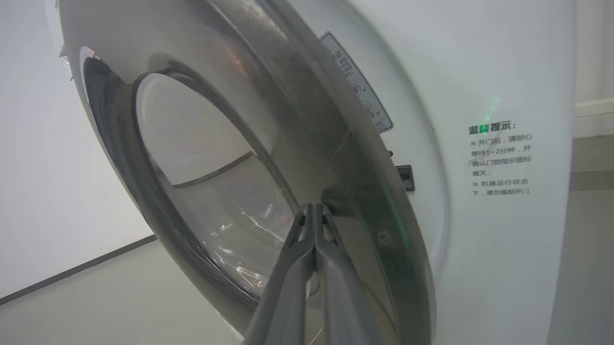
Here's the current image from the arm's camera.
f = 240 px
I'm wondering how far the washing machine located at column 503, row 240 is from the spot at column 395, row 73.
=> 0.12 m
i need the depth for the washing machine located at column 503, row 240
=> 0.13 m
Tell me the distance from the viewpoint to the spot at column 520, row 73.
=> 0.10 m
Is the spot at column 395, row 73 more remote from the camera than the spot at column 466, row 49? True or false?
=> true
